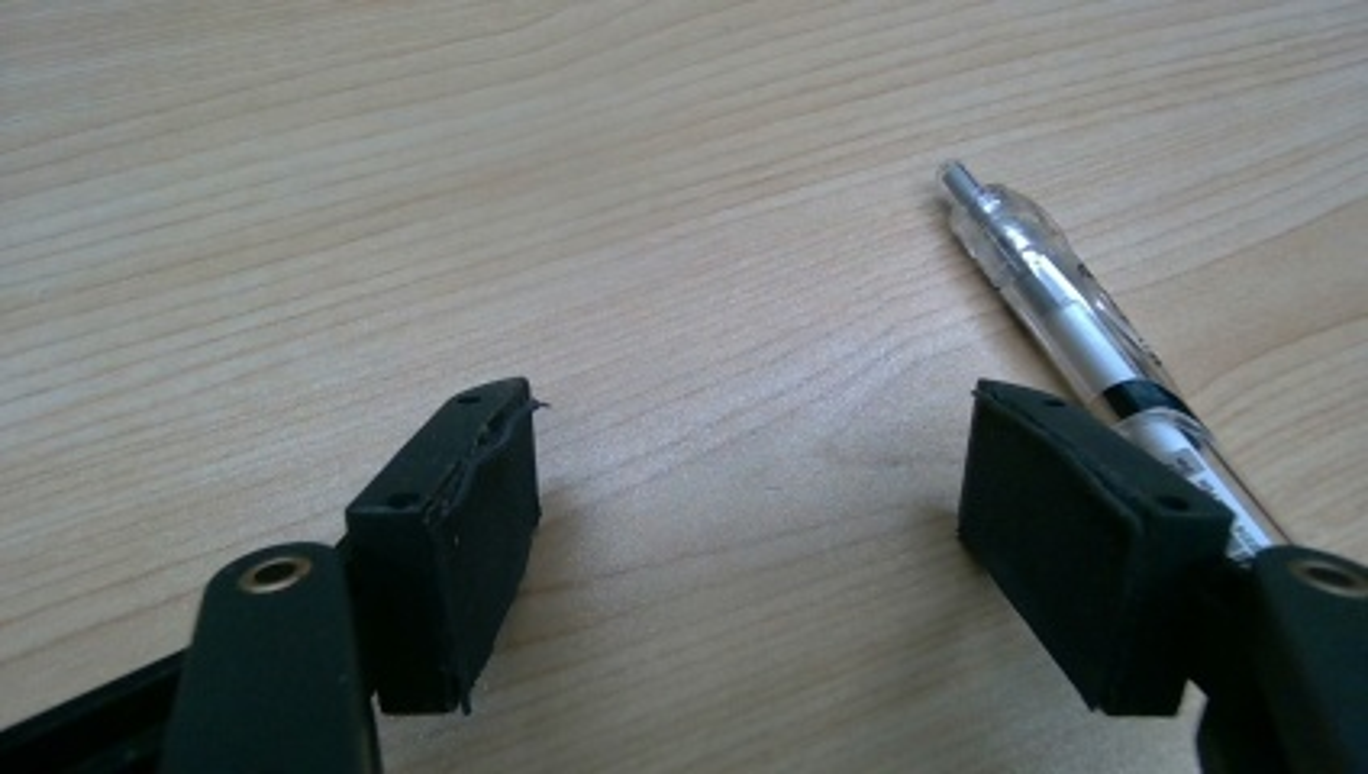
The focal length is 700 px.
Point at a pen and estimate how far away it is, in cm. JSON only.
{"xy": [1014, 240], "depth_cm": 12.2}
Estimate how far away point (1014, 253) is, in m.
0.121
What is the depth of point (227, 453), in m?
0.111
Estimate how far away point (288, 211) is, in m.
0.137
